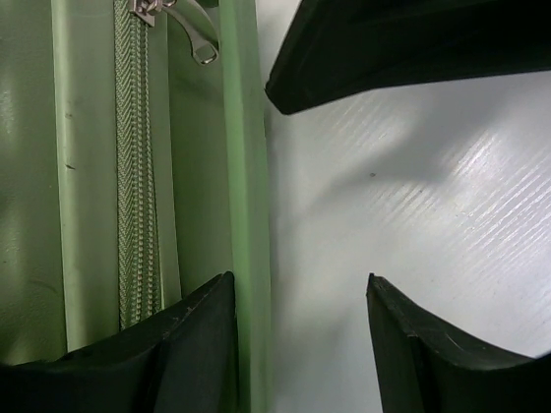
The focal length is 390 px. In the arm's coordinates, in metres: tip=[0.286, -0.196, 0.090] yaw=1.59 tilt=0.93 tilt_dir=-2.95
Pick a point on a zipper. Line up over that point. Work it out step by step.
Zipper: pixel (139, 238)
Spot straight below the gripper: (337, 272)
Offset right in the image ≈ -0.034 m
Offset up in the image ≈ 0.017 m
Image right, in the arm's axes = (cos(yaw), sin(yaw)) = (cos(1.59), sin(1.59)) = (-0.019, 1.000)
Image up, in the arm's axes = (-sin(yaw), cos(yaw)) = (-1.000, -0.019)
Move = offset right · image right + offset up · image up = -0.034 · (-0.019, 1.000) + 0.017 · (-1.000, -0.019) = (-0.016, -0.034) m
Target = tip + move = (0.286, -0.196) + (-0.016, -0.034) = (0.270, -0.230) m
Length of the move = √((-0.016)² + (-0.034)²) = 0.038 m
Lined up already (within 0.02 m)? 0.038 ≥ 0.02, so no
